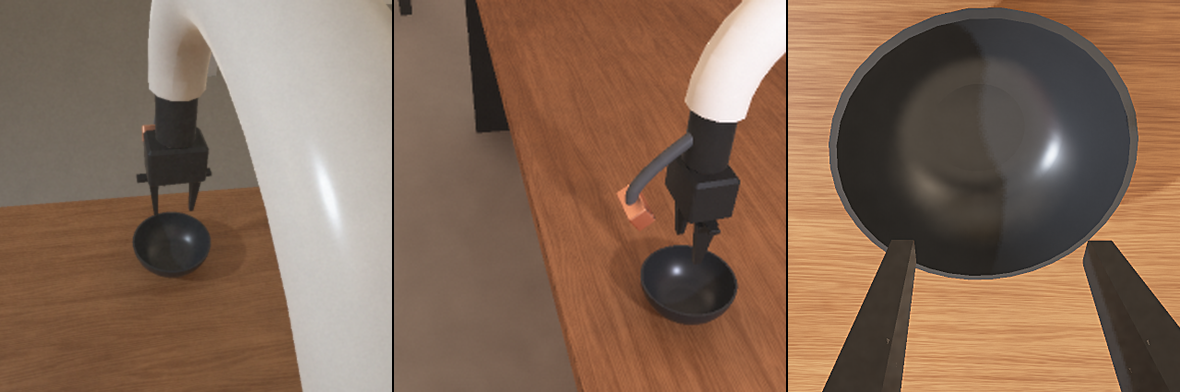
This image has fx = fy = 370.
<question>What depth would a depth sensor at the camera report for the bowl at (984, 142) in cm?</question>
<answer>approx. 18.9 centimeters</answer>
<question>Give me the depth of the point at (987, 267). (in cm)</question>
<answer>approx. 18.6 centimeters</answer>
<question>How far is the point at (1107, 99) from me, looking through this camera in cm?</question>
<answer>approx. 14.8 centimeters</answer>
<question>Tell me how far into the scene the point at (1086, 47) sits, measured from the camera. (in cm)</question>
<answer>approx. 12.4 centimeters</answer>
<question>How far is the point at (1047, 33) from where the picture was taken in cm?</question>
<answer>approx. 13.4 centimeters</answer>
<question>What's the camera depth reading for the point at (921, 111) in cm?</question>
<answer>approx. 17.7 centimeters</answer>
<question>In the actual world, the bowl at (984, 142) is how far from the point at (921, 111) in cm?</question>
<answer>approx. 3.5 centimeters</answer>
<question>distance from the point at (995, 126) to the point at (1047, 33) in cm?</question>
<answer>approx. 5.8 centimeters</answer>
